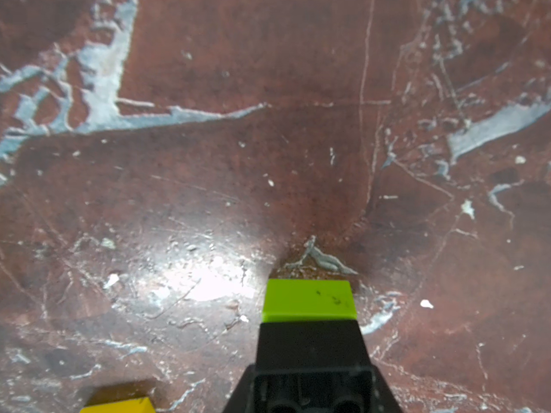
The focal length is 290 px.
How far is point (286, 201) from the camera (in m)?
0.102
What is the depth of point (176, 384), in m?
0.131
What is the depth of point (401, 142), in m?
0.096
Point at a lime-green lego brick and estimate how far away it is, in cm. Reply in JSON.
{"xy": [297, 300], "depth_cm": 9.9}
